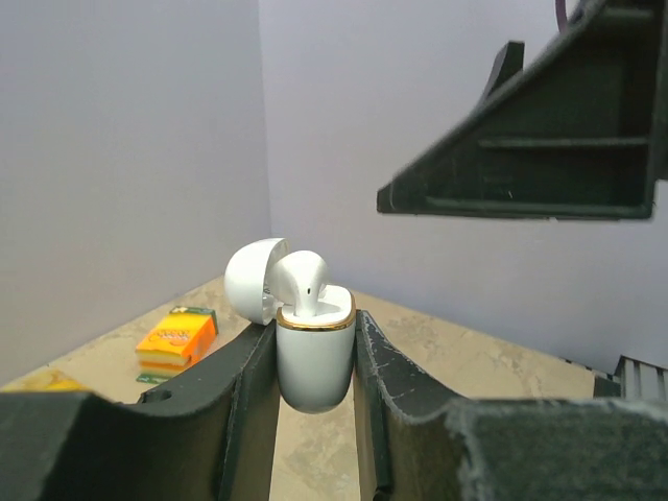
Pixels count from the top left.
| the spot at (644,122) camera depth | 12 cm |
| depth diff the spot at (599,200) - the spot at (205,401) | 7 cm |
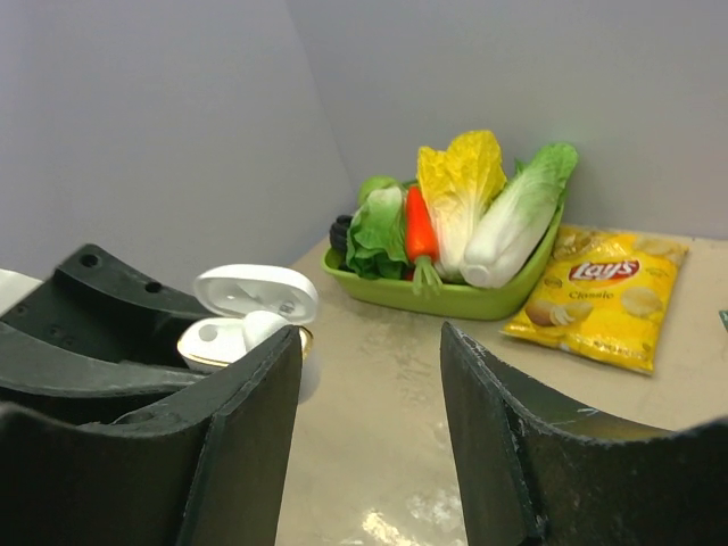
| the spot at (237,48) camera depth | 79 cm |
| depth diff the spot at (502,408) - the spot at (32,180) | -54 cm |
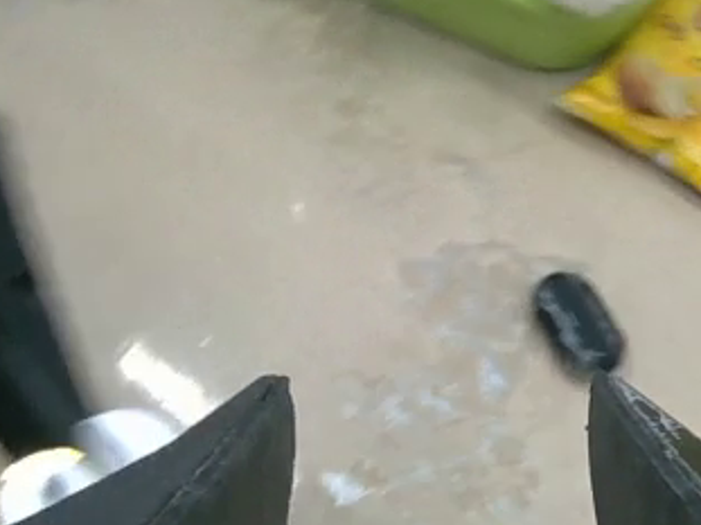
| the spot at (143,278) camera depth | 53 cm |
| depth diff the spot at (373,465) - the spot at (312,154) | -10 cm |
